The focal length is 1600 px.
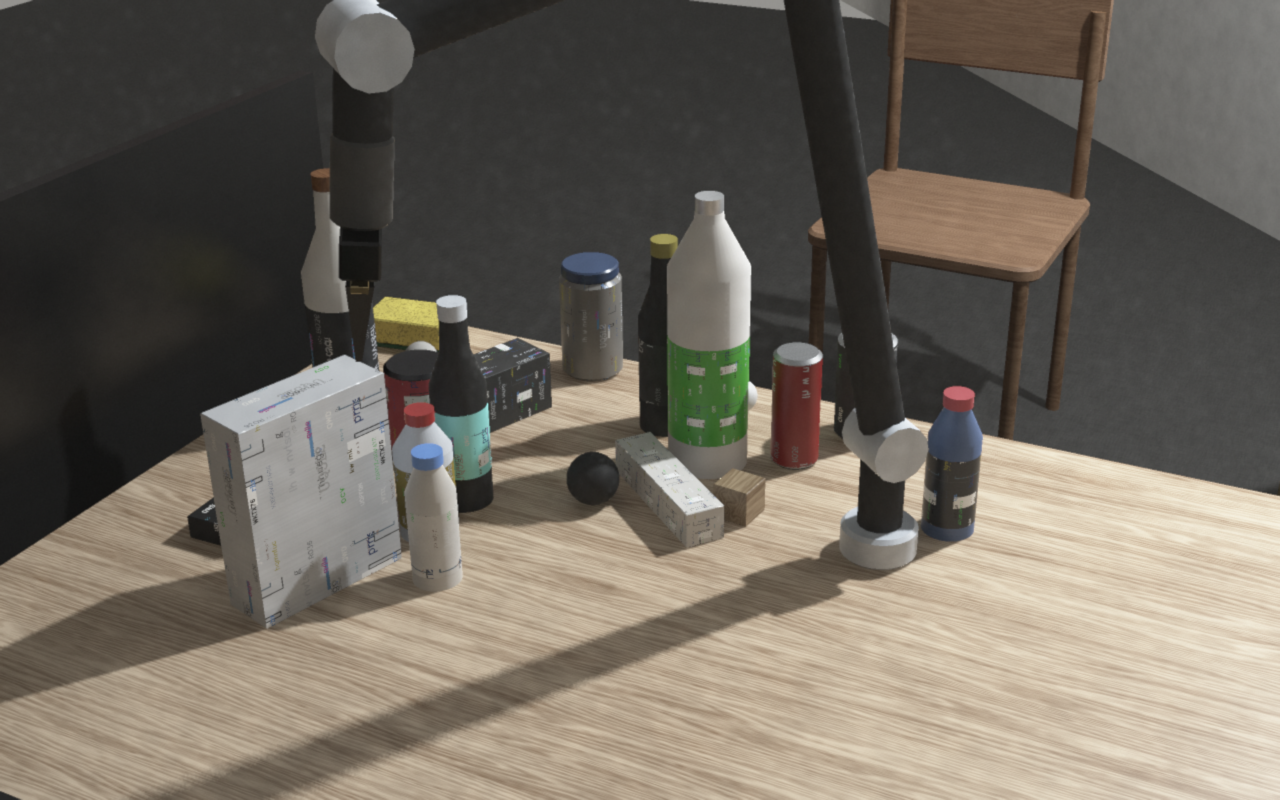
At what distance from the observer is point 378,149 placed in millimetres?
1200

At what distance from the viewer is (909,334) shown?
363.3 centimetres

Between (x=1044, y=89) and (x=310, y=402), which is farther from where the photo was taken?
(x=1044, y=89)

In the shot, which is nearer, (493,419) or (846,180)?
(846,180)

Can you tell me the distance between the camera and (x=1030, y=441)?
318.0 centimetres

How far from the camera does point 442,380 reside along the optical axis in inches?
64.12

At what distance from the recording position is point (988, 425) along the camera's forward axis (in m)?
3.242

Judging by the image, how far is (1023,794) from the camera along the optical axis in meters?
1.291

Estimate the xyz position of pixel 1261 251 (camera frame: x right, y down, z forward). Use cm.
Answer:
(157.1, -37.5, 404.2)

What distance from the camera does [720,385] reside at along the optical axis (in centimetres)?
169.6

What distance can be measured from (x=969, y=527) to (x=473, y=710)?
1.813ft

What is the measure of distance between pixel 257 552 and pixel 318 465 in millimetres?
97

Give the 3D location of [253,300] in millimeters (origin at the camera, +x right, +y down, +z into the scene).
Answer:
(-496, -128, 2050)

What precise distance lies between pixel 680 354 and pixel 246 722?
59.0 centimetres

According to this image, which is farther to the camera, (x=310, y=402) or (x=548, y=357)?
(x=548, y=357)

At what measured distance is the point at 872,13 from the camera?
6198 mm

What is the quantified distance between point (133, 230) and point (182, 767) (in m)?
0.733
